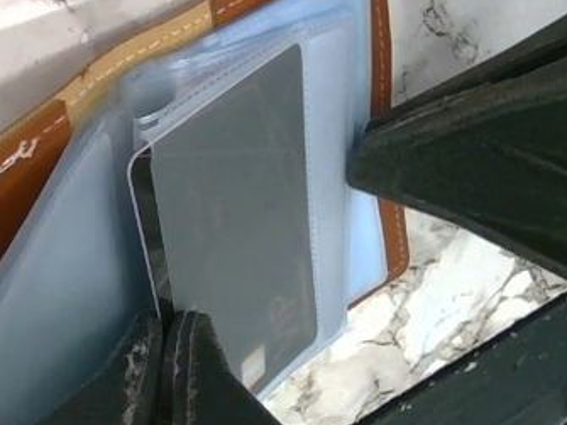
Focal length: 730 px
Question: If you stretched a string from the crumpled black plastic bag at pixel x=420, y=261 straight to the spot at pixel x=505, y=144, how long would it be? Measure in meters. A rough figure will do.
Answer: Crumpled black plastic bag not visible.

Question: Is the dark grey credit card out past 0.3 m from the camera? Return a boolean.
Answer: False

